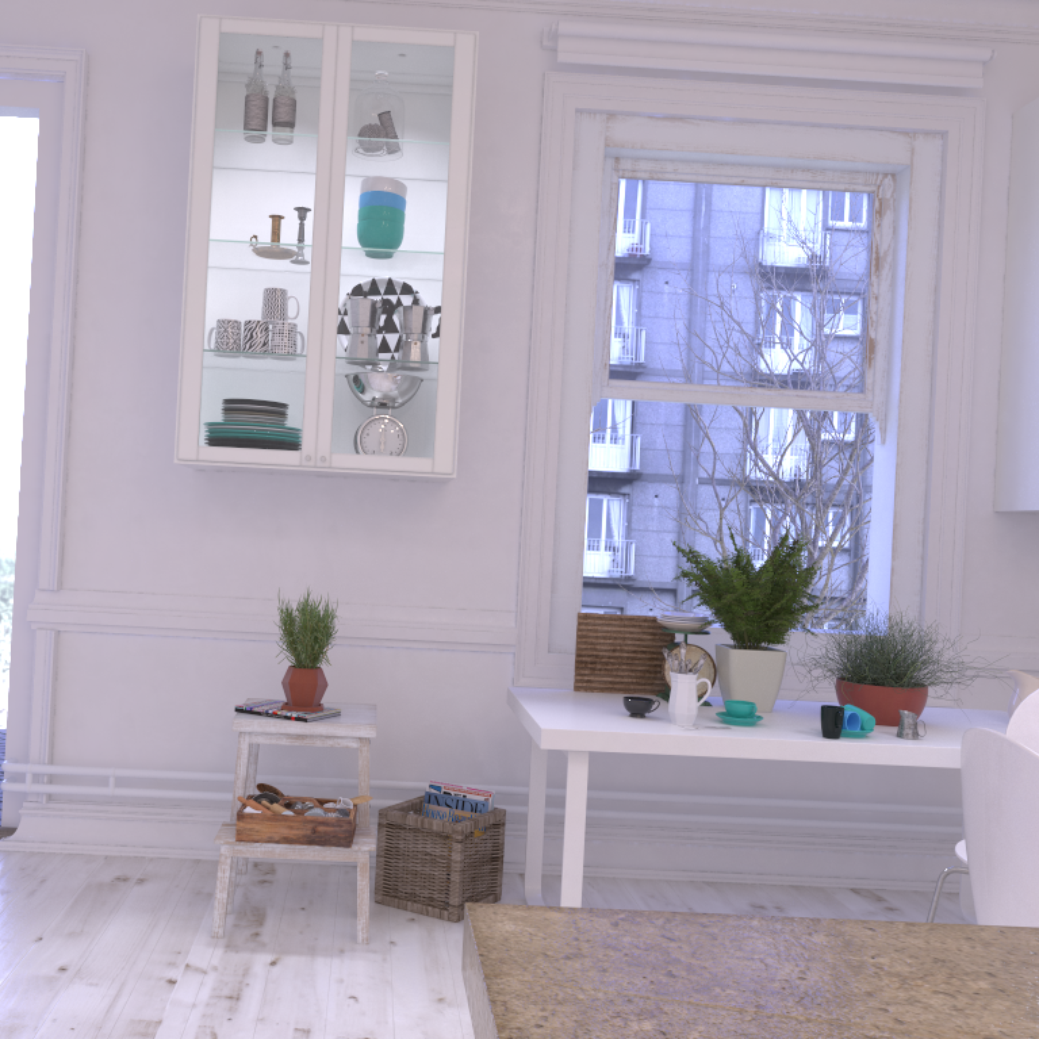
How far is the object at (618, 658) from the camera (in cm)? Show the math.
Edge pixels: (576, 639), (674, 639)
Physical span ≈ 29.7 cm
Span in pixels = 674 − 576 = 98 px
Focal length ≈ 1200 px
Depth = focal length × physical span ÷ span in pixels = 1200 × 29.7 ÷ 98 = 363.7 cm
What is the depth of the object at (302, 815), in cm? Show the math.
Edge pixels: (237, 797), (364, 810)
Physical span ≈ 33.9 cm
Span in pixels = √((364 − 237)² + (810 − 797)²) = 128 px
Depth = focal length × physical span ÷ span in pixels = 1200 × 33.9 ÷ 128 = 317.8 cm
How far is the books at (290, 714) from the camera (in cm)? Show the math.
Edge pixels: (239, 704), (336, 716)
Physical span ≈ 28.0 cm
Span in pixels = √((336 − 239)² + (716 − 704)²) = 98 px
Depth = focal length × physical span ÷ span in pixels = 1200 × 28.0 ÷ 98 = 342.9 cm
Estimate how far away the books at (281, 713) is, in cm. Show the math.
Edge pixels: (234, 708), (339, 716)
Physical span ≈ 30.1 cm
Span in pixels = √((339 − 234)² + (716 − 708)²) = 105 px
Depth = focal length × physical span ÷ span in pixels = 1200 × 30.1 ÷ 105 = 344.0 cm
